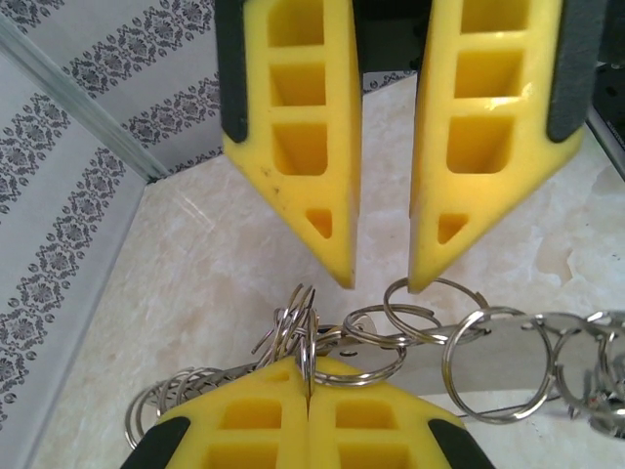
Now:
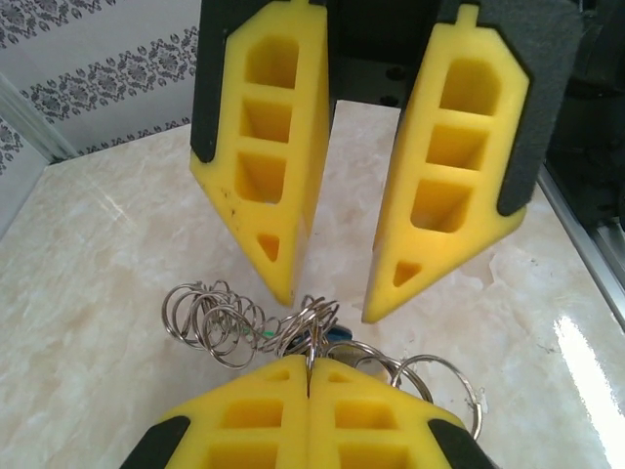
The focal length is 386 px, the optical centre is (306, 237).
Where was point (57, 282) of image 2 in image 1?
[168, 290]
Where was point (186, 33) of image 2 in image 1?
hidden
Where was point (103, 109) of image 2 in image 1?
[187, 131]
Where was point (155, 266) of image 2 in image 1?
[249, 272]
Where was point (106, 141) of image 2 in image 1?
[192, 158]
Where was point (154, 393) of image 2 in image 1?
hidden
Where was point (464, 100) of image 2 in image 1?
moved
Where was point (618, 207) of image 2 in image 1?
moved
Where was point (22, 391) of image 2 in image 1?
[155, 381]
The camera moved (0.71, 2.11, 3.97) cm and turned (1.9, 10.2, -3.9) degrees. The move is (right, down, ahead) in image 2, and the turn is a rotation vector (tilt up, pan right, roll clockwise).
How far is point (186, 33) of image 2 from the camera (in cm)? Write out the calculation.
In image 1: hidden, so can't triangulate
Depth: about 58.6 cm
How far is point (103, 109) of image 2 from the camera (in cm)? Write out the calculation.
In image 1: (187, 131)
Lens distortion: small
Without the rotation = (187, 131) rotated by (-1.9, -10.2, 3.9) degrees = (116, 127)
Shift in y = 127 - 109 = 18 px
Pixels from centre = 127 - 237 = -110 px
Depth = (focal length * move down - pixels from centre * move ahead) / shift = (386 * 2.11 - (-110) * 3.97) / 18 = (814.46 - (-436.7)) / 18 = 1251.16 / 18 = 69.5 cm
